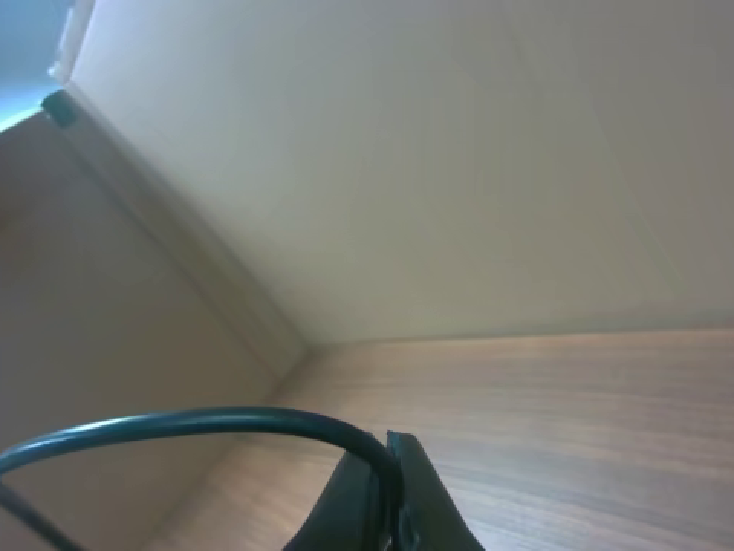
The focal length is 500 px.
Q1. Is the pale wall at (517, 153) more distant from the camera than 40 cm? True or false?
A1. True

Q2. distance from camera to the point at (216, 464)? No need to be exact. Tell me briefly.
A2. I'd say 104 cm.

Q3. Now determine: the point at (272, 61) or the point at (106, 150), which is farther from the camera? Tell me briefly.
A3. Looks like the point at (106, 150).

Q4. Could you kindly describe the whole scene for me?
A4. A brownish surface with a faint wood-like grain meets plain beige-grey panels or walls, with a bright bluish area at the top left. In the foreground, a dark, glossy cable curves in from the left towards dark, pointed gripper parts at the bottom. No separate objects are clearly visible on the surface.

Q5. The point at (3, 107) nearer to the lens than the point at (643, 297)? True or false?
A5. False

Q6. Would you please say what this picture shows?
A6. It shows a slightly blurry close view of dark gripper parts and a curved dark cable in front of a brownish, wood-like surface and plain pale panels or walls.

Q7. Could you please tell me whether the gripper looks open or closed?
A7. It appears closed.

